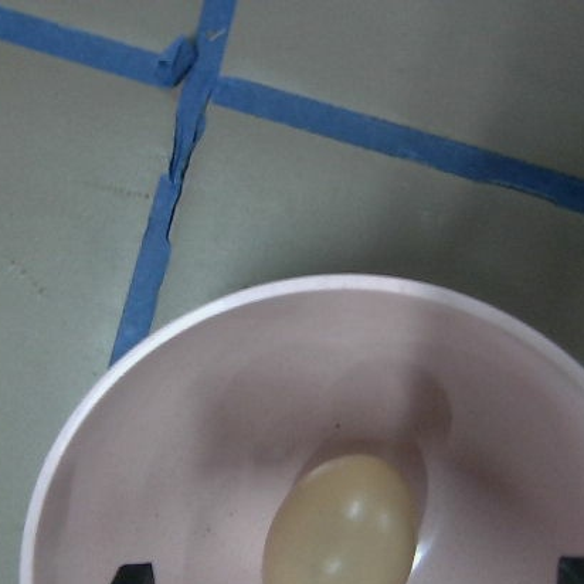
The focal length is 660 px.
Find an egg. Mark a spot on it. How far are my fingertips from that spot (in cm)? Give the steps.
Where the fingertips would meet: at (351, 578), depth ≈ 16.0 cm
Egg: at (342, 535), depth ≈ 18.2 cm
Forward = object depth - fingertip depth = 18.2 - 16.0 = 2.2 cm
Right of the fingertips ≈ -0.1 cm
Down from the fingertips ≈ -0.4 cm
Straight-line distance = √(forward² + right² + down²) = √(2.2² + (-0.1)² + (-0.4)²) = 2.2 cm
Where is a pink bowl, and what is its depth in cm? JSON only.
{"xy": [172, 468], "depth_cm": 19.7}
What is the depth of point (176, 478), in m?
0.200
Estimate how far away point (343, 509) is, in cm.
18.4
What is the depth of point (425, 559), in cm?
21.2
